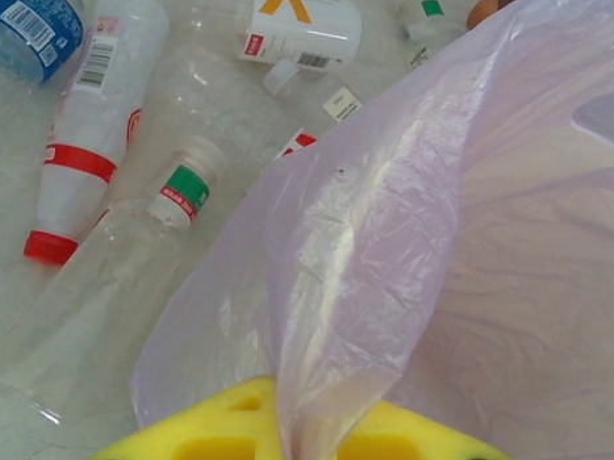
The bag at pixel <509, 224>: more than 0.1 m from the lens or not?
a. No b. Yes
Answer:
b
